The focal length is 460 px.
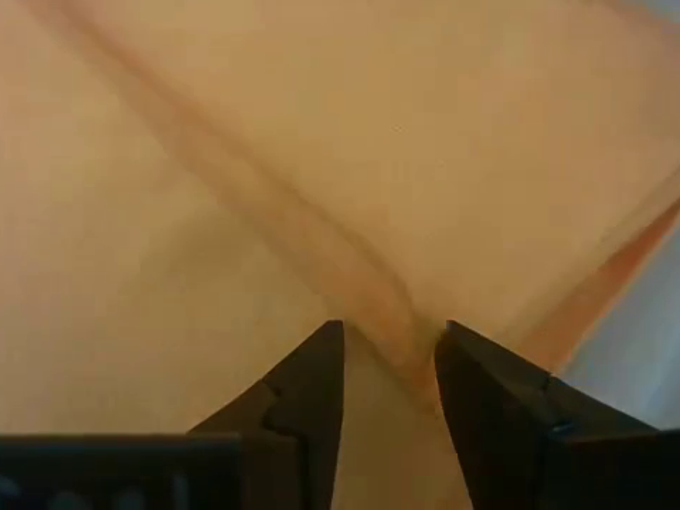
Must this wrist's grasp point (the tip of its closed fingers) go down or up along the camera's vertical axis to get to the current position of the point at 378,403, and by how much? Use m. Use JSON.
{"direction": "down", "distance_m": 0.020}

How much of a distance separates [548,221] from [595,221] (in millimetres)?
14

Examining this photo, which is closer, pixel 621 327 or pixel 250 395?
pixel 250 395

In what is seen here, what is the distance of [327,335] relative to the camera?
93 mm

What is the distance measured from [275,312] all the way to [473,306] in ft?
0.18

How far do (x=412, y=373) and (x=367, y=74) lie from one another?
88 millimetres

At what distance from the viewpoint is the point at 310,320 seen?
0.407ft

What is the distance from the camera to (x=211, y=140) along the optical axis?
133 millimetres

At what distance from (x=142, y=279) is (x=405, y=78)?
0.10 m

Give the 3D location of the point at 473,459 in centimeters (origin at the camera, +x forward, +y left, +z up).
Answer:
(8.2, -2.4, -3.7)

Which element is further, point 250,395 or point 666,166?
point 666,166

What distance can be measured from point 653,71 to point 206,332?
0.15m

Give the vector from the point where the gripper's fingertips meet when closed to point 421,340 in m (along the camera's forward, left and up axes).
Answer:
(0.015, -0.010, -0.004)

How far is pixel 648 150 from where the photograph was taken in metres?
0.13

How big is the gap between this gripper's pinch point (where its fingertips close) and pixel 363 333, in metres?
0.02

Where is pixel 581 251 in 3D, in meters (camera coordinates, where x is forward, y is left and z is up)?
(0.128, -0.068, 0.001)

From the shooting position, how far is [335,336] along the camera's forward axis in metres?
0.09

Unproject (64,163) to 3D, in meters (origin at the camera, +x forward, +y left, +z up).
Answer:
(0.130, 0.078, 0.026)

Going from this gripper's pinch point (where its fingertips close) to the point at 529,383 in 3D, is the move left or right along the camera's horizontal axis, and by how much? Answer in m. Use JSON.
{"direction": "right", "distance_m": 0.018}

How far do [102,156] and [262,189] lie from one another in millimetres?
46

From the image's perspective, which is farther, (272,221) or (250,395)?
(272,221)

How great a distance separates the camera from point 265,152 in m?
0.13

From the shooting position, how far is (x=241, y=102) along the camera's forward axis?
0.14 m

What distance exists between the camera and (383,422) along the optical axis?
120mm

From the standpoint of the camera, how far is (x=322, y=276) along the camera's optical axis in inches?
4.96
